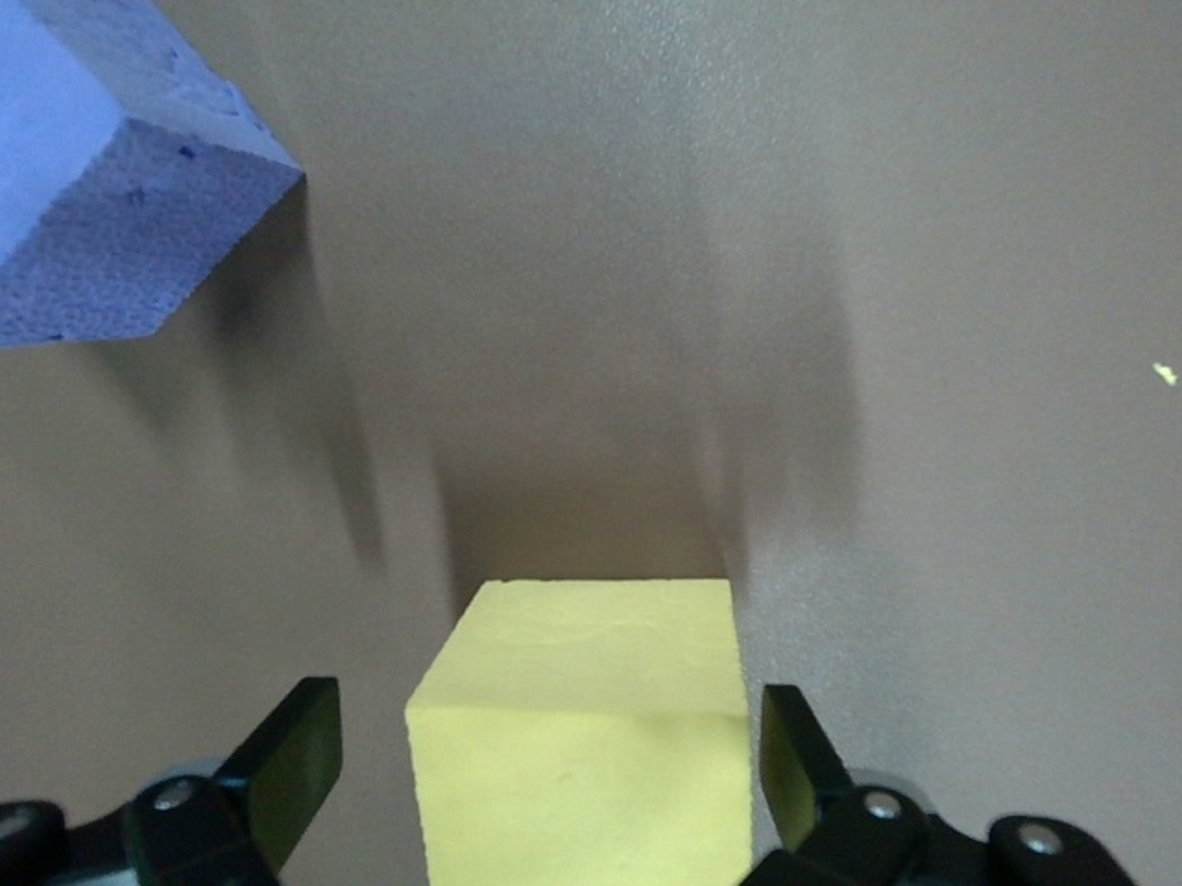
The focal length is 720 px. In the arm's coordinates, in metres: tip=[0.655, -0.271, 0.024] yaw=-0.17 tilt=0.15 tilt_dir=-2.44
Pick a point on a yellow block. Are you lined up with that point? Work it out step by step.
Yellow block: at (577, 718)
Spot straight below the gripper: (551, 721)
Offset right in the picture ≈ 0.011 m
Offset up in the picture ≈ 0.021 m
Picture right, in the arm's axes = (cos(yaw), sin(yaw)) = (cos(-0.17), sin(-0.17)) = (0.986, -0.169)
Picture up, in the arm's axes = (-sin(yaw), cos(yaw)) = (0.169, 0.986)
Move = offset right × picture right + offset up × picture up = 0.011 × (0.986, -0.169) + 0.021 × (0.169, 0.986) = (0.014, 0.019) m
Goal = tip + move = (0.655, -0.271) + (0.014, 0.019) = (0.669, -0.252) m
Distance to move = √(0.014² + 0.019²) = 0.024 m
Lined up (within 0.02 m)? 0.024 ≥ 0.02, so no
